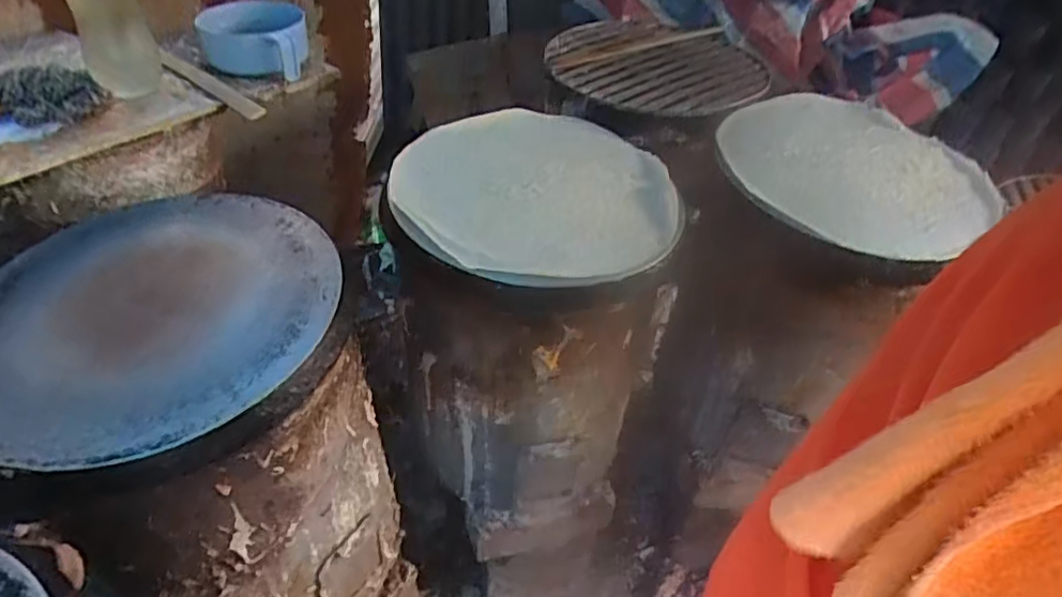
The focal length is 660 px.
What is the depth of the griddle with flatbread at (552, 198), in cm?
81.1
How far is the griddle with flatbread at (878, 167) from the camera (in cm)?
87.3
